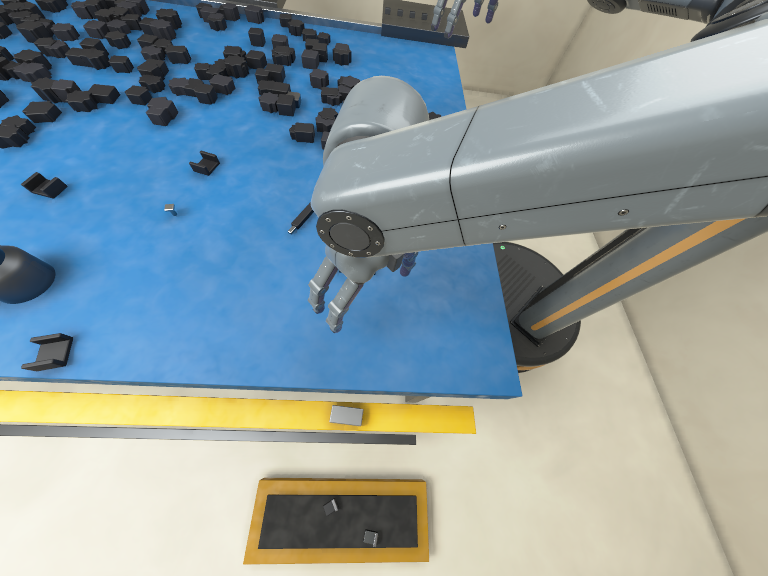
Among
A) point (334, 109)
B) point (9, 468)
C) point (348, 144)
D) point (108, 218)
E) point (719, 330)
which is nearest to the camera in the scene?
point (348, 144)

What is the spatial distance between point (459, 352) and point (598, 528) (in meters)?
1.16

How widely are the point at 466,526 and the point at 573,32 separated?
319.2 cm

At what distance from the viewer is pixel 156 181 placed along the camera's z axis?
0.66 m

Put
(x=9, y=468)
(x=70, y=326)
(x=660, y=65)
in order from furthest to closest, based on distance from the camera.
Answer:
(x=9, y=468)
(x=70, y=326)
(x=660, y=65)

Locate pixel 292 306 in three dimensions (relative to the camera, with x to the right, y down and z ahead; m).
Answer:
(-0.184, 0.037, 0.551)

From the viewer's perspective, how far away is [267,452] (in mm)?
1051

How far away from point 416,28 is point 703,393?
1.93 metres

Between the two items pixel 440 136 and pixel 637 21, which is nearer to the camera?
pixel 440 136

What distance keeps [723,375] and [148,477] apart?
2.23 meters

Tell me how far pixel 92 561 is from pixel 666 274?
72.36 inches

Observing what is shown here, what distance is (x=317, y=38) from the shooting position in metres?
1.03

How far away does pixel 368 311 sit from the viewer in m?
0.56

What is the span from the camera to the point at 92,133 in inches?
27.87

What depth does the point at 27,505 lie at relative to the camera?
91.4 centimetres

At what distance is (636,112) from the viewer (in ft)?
0.35

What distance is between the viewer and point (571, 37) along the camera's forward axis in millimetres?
2081

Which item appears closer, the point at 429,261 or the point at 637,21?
the point at 429,261

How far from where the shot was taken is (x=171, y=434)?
85.5 centimetres

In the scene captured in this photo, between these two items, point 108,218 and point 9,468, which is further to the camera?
point 9,468

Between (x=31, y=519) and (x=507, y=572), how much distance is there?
63.56 inches

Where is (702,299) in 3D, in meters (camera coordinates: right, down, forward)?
(1.376, 0.050, 1.182)

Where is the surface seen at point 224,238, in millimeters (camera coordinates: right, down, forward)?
(-354, -110, 607)
